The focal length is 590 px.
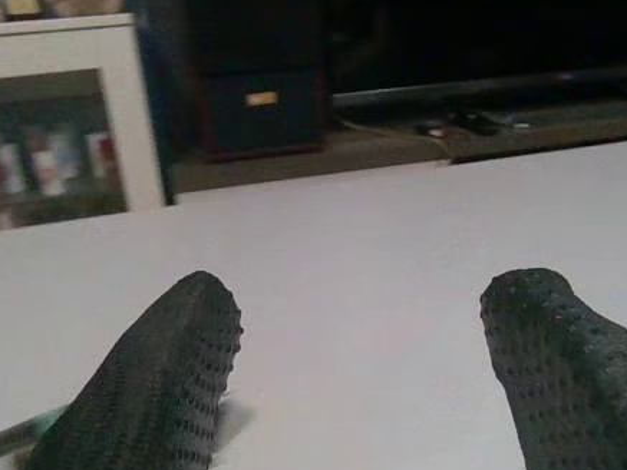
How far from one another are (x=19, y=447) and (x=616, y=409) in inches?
9.00

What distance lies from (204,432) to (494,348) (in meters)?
0.052

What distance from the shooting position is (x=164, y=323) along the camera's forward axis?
0.080 meters

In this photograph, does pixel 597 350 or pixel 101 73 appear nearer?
pixel 597 350

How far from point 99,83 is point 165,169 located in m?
0.186

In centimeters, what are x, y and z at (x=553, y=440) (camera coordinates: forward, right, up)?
(7.8, 3.3, -2.8)

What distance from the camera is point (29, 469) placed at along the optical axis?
0.061 m

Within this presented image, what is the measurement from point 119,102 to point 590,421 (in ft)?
3.288

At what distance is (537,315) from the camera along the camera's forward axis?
8.3 centimetres

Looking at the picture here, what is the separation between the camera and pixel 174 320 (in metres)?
0.080

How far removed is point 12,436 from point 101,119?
89.7cm

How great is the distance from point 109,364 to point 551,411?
0.059 metres

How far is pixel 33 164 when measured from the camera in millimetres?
1026

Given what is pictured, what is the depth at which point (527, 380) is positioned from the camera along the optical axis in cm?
8.7

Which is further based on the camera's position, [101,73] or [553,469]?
[101,73]

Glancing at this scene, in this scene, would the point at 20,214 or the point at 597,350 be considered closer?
the point at 597,350

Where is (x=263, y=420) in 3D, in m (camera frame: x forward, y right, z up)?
(0.286, -0.025, -0.093)

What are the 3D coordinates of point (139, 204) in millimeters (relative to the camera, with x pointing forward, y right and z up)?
(1036, -307, 54)

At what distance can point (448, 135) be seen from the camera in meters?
1.175

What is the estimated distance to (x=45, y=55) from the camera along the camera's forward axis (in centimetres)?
92.7

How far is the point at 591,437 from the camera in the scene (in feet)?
0.220
